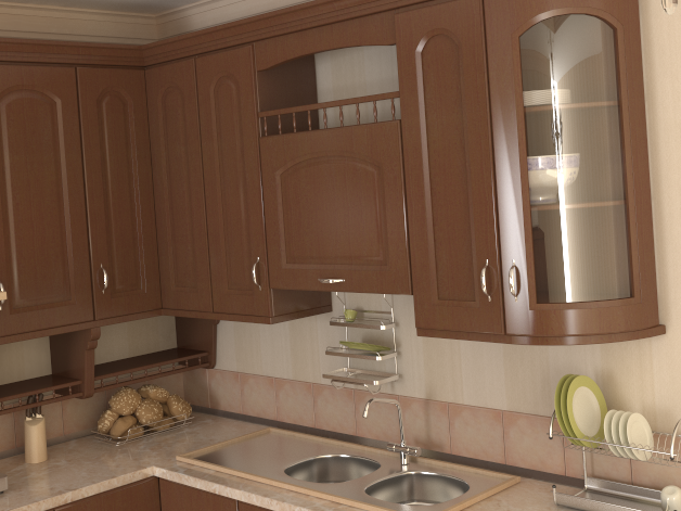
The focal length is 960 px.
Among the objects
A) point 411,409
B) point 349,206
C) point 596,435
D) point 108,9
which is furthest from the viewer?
point 108,9

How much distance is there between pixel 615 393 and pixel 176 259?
163cm

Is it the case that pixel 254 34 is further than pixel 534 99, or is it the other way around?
pixel 254 34

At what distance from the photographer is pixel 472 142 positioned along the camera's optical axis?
2620 millimetres

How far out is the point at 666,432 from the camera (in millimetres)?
2679

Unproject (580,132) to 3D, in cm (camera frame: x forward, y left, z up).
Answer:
(251, -62, 32)

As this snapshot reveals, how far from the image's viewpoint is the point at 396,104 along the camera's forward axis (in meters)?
3.17

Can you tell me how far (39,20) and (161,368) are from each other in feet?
4.67

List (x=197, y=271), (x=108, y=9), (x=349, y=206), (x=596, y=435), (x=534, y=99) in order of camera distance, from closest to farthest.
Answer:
1. (x=534, y=99)
2. (x=596, y=435)
3. (x=349, y=206)
4. (x=197, y=271)
5. (x=108, y=9)

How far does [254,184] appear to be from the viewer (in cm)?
322

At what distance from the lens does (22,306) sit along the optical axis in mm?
3218

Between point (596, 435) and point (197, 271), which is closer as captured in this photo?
point (596, 435)

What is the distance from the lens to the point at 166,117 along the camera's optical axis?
3.52 metres

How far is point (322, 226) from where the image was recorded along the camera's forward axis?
9.96 feet

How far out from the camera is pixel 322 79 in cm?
338

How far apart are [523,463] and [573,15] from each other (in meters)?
1.34

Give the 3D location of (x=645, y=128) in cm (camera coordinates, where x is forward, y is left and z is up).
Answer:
(258, -80, 34)

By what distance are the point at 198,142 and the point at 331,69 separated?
1.76 feet

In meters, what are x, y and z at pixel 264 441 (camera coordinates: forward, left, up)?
(3.49, 0.28, -0.67)

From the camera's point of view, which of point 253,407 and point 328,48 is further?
point 253,407

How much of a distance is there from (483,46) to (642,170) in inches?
20.8

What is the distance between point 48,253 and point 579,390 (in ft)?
5.91

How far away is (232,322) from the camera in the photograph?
3.85 m
